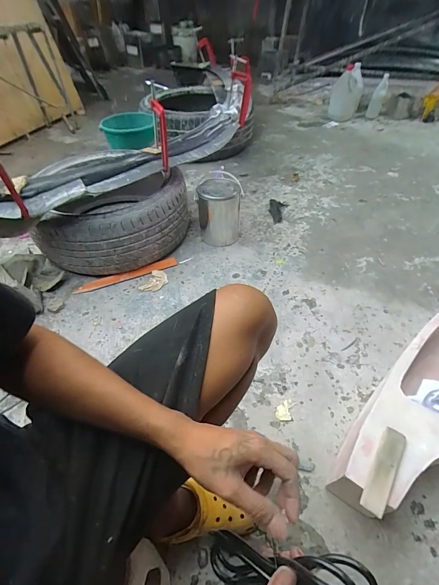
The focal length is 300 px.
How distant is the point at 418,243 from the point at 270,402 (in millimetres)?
943

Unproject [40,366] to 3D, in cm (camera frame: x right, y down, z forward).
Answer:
(-19.4, 8.0, 32.4)

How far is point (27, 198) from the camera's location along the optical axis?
826 mm

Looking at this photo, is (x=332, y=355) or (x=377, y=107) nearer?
(x=332, y=355)

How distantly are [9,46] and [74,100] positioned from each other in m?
0.471

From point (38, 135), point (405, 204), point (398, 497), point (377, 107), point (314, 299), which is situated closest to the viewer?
point (398, 497)

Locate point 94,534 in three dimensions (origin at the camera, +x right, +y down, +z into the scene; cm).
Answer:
(-13.8, 26.6, 32.9)

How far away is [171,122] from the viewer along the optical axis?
1.612m

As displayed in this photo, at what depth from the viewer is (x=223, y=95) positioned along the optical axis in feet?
5.949

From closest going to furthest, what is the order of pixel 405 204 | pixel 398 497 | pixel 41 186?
pixel 398 497
pixel 41 186
pixel 405 204

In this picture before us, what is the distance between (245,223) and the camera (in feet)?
4.241

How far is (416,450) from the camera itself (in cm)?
56.1

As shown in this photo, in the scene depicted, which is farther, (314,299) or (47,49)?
(47,49)

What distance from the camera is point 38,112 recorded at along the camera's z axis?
1933mm

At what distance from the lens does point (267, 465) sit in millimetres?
310

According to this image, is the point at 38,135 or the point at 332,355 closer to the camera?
the point at 332,355

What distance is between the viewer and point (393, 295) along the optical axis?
1.000 metres

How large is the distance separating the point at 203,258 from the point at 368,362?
25.69 inches

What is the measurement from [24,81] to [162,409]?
224.3 centimetres

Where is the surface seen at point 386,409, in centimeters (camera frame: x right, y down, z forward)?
(33.8, 23.8, 60.6)

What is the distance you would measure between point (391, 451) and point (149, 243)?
865 mm

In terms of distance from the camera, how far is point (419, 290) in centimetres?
101.2

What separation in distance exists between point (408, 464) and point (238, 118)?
54.51 inches
